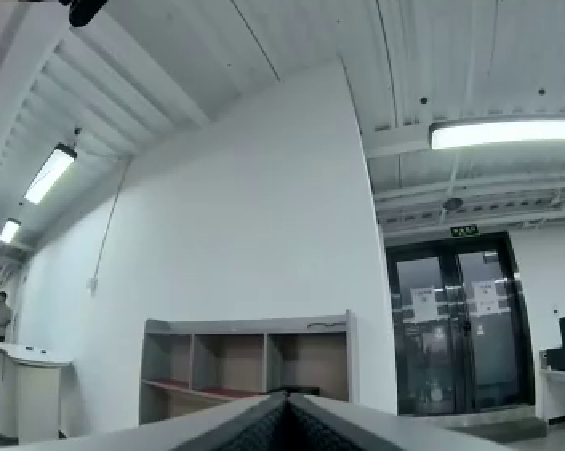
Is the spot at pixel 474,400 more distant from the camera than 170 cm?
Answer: yes
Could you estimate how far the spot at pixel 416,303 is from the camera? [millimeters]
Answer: around 3145 mm
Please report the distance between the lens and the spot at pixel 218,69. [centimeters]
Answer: around 162.8 cm
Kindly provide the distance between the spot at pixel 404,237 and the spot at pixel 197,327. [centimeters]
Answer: around 332.9 cm
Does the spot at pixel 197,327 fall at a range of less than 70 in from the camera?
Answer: yes
